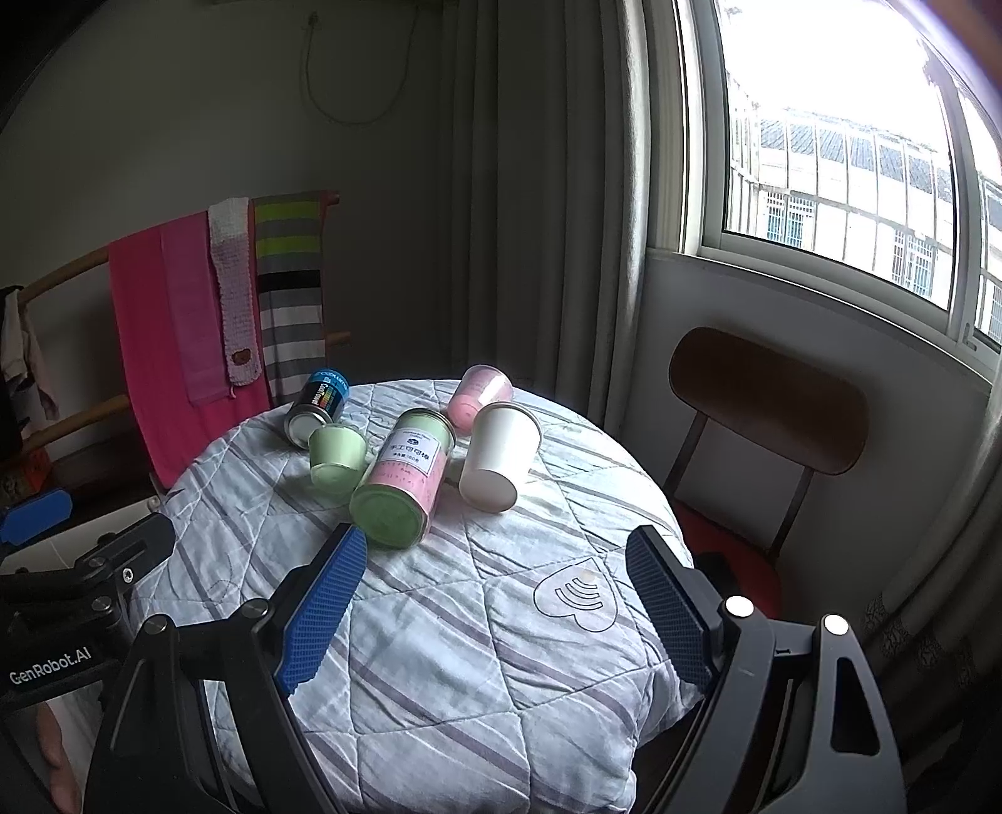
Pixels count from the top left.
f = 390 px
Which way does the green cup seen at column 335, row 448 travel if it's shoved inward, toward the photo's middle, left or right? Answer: Right.
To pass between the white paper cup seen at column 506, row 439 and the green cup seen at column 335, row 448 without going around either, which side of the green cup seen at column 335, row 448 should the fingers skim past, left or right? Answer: Right.
